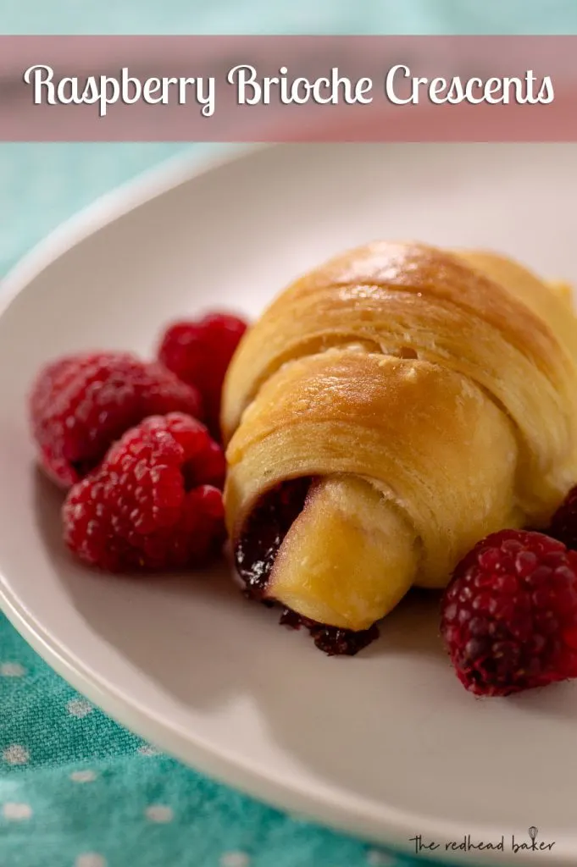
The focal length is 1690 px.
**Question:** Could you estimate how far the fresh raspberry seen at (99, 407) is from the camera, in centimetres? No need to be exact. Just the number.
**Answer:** 24

